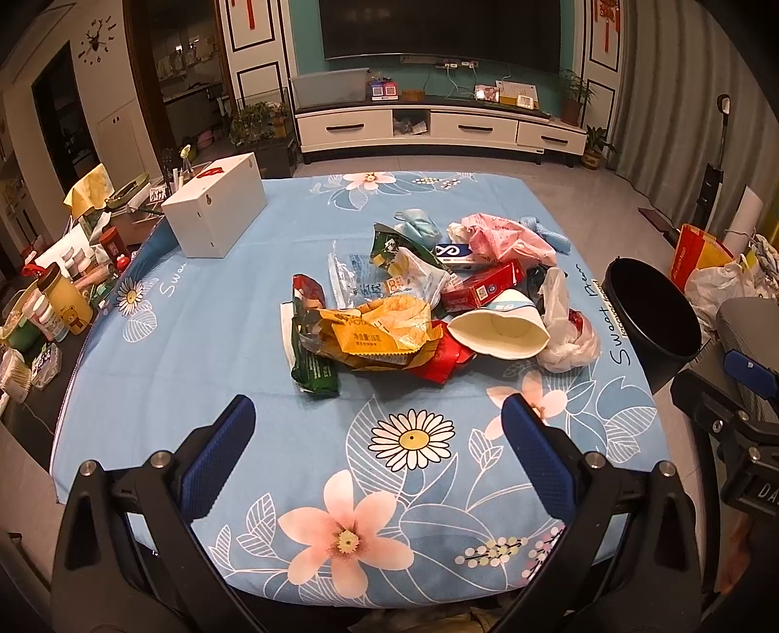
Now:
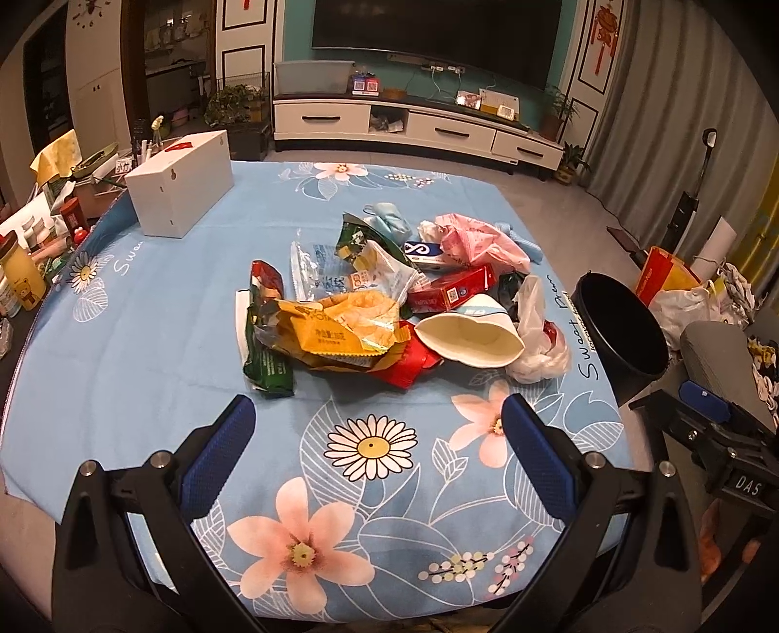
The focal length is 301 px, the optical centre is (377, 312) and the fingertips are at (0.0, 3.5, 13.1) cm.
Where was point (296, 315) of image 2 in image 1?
[336, 322]
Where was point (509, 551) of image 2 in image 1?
[543, 537]
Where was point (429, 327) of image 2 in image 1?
[461, 325]
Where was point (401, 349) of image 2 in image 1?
[434, 346]
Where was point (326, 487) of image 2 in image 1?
[370, 478]
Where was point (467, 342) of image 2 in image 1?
[499, 336]
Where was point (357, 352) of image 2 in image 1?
[392, 351]
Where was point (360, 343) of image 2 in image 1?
[395, 343]
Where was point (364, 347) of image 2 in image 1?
[399, 346]
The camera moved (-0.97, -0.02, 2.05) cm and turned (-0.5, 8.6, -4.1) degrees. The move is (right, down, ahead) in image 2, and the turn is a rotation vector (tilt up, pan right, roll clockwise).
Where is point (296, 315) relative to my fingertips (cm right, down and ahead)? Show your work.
In image 1: (336, 322)
Lens distortion: small
Corrected for the turn = (336, 322) rotated by (0.5, -8.6, 4.1) degrees = (288, 315)
Parallax in x = 288 - 296 = -8 px, too small to triangulate
Depth by eye ≈ 19.0 cm
Right of the camera = (x - centre x) × depth / focal length = (296 - 377) × 19.0 / 301 = -5.1 cm
Down from the camera = (y - centre y) × depth / focal length = (315 - 312) × 19.0 / 301 = 0.2 cm
From the fingertips = (right, down, depth) - fingertips = (-5.1, 0.2, 19.0) - (0.0, 3.5, 13.1) = (-5.1, -3.3, 5.9) cm
If I closed now, would that point be between the fingertips? no
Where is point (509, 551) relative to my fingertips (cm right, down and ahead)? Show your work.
In image 1: (543, 537)
Lens distortion: too large to triangulate
Depth by eye ≈ 17.0 cm
Right of the camera ≈ 11.0 cm
Down from the camera ≈ 19.8 cm
From the fingertips = (right, down, depth) - fingertips = (11.0, 19.8, 17.0) - (0.0, 3.5, 13.1) = (11.0, 16.3, 3.9) cm
If I closed now, would that point be between the fingertips? no
